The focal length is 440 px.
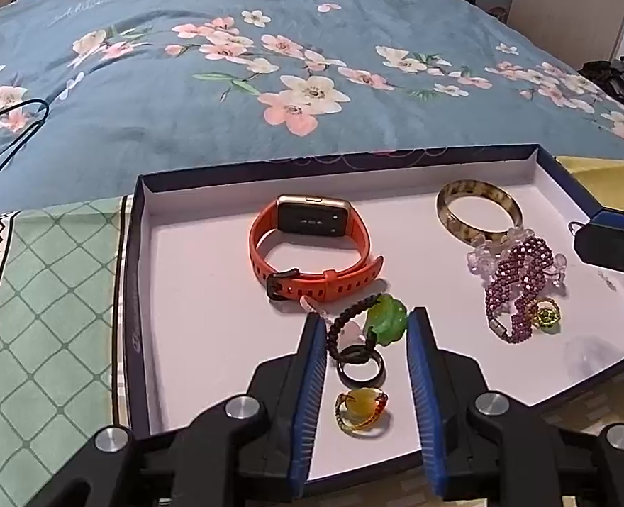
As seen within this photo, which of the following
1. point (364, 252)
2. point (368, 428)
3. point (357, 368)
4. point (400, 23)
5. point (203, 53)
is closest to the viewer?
point (368, 428)

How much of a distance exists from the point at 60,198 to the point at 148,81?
208 millimetres

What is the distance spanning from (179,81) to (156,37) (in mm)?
180

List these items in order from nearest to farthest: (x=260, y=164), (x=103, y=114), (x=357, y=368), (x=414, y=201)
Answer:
1. (x=357, y=368)
2. (x=260, y=164)
3. (x=414, y=201)
4. (x=103, y=114)

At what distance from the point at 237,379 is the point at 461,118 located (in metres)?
0.500

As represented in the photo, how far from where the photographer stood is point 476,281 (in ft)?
0.800

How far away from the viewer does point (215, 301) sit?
0.223 meters

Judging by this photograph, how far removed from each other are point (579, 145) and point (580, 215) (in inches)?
14.61

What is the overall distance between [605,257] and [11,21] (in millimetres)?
1293

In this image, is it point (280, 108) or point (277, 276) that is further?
point (280, 108)

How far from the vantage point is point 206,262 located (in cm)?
24.2

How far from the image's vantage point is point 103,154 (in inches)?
15.90

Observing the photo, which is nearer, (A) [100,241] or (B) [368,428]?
(B) [368,428]

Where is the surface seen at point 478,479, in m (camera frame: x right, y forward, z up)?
(0.028, 0.067, -0.041)

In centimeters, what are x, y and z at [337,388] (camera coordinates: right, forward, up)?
(1.1, 19.3, -6.2)

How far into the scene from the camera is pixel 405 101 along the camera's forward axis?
57.5 cm

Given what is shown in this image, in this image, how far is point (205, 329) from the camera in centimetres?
21.1

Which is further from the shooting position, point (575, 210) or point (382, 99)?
point (382, 99)

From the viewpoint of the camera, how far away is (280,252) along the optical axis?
9.86 inches

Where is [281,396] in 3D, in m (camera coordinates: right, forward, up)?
(-0.007, 0.089, -0.030)

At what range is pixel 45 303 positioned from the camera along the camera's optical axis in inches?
8.28

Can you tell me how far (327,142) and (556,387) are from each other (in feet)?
1.140

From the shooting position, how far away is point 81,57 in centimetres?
61.5
